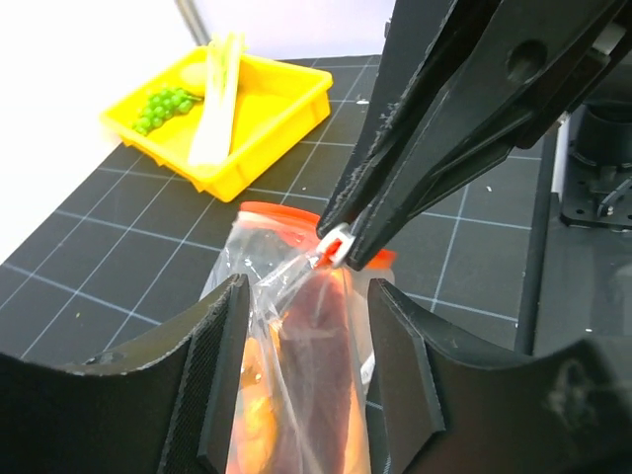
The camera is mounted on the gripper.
The 3D distance between the spot at pixel (56,145) and the spot at pixel (461,356) comes to 75.4 cm.
Relative to the camera, the spot at pixel (155,122) sits at a depth of 70.5 cm.
From the look of it, the spot at pixel (56,145) is 64.0 cm from the camera.
The scene depth at the spot at pixel (399,444) is 9.8 cm.
